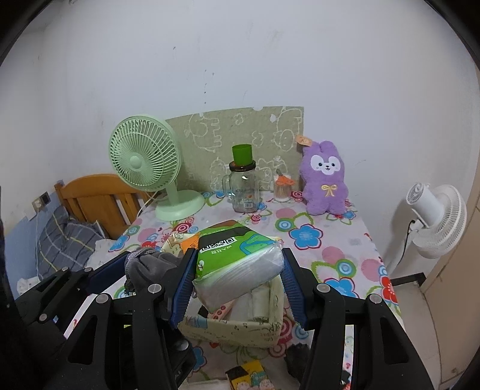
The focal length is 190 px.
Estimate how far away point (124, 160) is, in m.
0.394
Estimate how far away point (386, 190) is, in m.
0.547
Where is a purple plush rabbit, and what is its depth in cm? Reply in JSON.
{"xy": [322, 171], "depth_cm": 46.3}
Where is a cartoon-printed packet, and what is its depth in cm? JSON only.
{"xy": [237, 259], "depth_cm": 9.2}
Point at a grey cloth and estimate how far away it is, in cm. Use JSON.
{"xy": [145, 265], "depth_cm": 11.7}
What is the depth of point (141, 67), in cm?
45.4
